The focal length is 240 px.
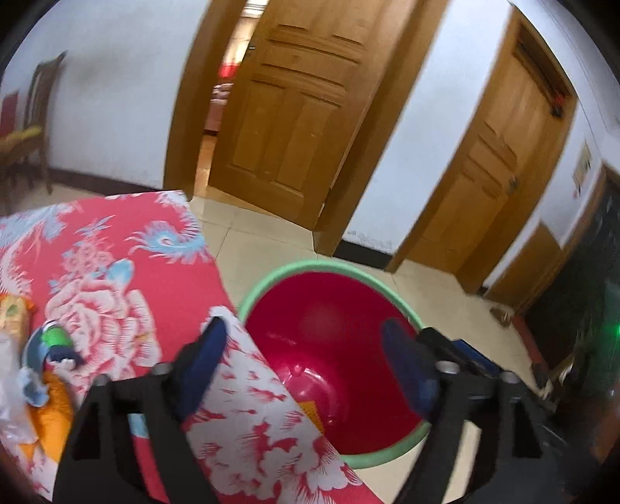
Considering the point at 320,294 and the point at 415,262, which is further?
the point at 415,262

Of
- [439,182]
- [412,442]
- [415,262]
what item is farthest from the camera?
[415,262]

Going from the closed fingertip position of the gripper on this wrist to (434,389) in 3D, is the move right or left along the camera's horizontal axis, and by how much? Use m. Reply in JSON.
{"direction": "right", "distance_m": 0.044}

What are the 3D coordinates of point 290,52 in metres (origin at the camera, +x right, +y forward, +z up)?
(-0.093, 0.933, 1.096)

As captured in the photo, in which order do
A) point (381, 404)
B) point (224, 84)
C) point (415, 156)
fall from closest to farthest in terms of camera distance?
point (381, 404) → point (415, 156) → point (224, 84)

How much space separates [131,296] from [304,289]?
0.207 meters

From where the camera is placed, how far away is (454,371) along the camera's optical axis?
69 millimetres

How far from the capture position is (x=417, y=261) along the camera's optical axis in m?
1.659

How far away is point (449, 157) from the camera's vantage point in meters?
0.981

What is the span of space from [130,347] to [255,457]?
0.372ft

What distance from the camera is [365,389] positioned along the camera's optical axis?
13.54 inches

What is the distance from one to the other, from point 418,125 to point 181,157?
1119mm

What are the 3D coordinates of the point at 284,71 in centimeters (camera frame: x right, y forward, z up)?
(-12.3, 100.0, 100.3)

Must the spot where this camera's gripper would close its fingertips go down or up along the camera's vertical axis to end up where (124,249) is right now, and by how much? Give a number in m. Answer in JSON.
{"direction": "up", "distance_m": 0.042}

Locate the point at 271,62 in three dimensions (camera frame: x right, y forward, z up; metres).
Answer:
(-0.200, 0.979, 1.070)

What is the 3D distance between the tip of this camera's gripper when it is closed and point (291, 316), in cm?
21.4

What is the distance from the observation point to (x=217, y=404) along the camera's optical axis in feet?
0.413

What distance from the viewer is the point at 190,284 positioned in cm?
19.4

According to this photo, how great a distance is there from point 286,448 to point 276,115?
4.553ft

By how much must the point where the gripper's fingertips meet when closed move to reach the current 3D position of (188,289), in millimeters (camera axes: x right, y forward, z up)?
(-104, 59, 6)

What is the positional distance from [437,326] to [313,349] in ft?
3.575

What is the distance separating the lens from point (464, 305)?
148.6 centimetres

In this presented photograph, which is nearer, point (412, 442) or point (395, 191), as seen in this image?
point (412, 442)

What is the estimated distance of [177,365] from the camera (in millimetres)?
72

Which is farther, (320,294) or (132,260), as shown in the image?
(320,294)

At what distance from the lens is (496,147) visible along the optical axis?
1.095 metres

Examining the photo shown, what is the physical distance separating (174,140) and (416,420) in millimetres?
1228
